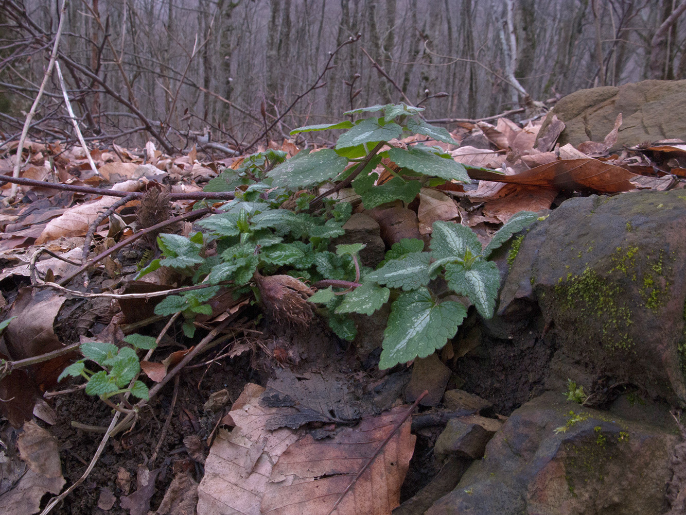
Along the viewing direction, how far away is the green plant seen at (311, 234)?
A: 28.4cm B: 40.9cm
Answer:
A
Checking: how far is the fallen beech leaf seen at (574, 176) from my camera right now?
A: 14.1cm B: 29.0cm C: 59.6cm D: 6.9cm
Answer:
B
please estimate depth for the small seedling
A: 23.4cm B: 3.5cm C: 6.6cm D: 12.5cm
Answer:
A
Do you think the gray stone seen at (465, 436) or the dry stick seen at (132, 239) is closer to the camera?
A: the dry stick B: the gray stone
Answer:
B
